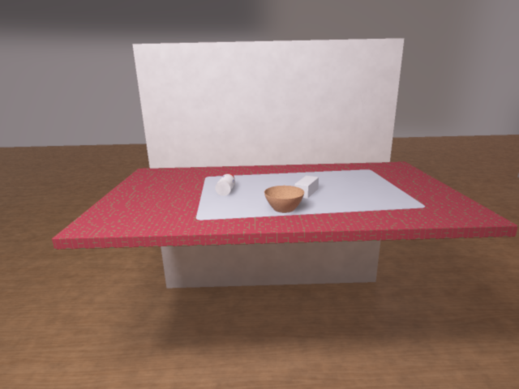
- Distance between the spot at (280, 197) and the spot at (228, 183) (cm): 17 cm
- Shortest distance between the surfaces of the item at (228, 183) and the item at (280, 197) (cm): 13 cm
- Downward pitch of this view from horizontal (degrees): 20°
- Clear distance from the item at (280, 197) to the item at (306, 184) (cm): 5 cm
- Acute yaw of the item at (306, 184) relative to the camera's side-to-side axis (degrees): 62°
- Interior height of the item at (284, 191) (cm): 4 cm
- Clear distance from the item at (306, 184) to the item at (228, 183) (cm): 19 cm
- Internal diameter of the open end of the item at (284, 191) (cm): 10 cm
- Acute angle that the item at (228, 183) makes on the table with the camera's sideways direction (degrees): 83°
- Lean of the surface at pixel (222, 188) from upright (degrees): 0°
